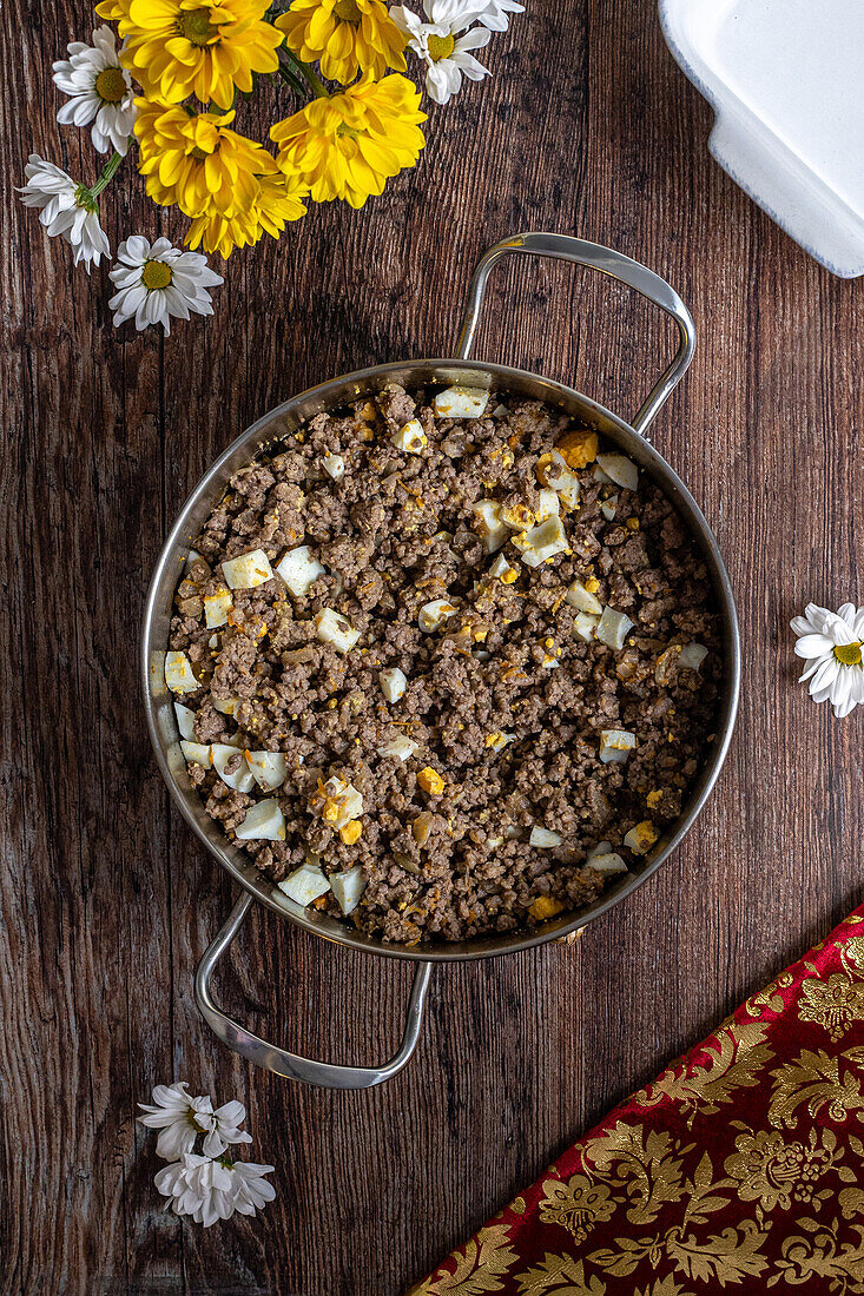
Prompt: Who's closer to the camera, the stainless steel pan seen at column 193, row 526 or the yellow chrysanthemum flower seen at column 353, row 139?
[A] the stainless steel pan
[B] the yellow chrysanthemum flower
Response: [B]

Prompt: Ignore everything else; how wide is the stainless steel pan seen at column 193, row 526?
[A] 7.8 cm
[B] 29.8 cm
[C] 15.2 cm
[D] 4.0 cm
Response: [B]

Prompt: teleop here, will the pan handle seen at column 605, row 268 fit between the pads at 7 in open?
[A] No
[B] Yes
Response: [B]

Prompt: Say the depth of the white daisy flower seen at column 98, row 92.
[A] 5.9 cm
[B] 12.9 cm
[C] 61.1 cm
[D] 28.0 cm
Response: [C]

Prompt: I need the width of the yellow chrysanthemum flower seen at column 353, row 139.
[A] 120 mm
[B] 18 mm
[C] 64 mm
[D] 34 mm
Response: [C]

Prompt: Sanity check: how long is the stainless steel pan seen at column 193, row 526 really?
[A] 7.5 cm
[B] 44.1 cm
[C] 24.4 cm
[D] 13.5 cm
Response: [B]

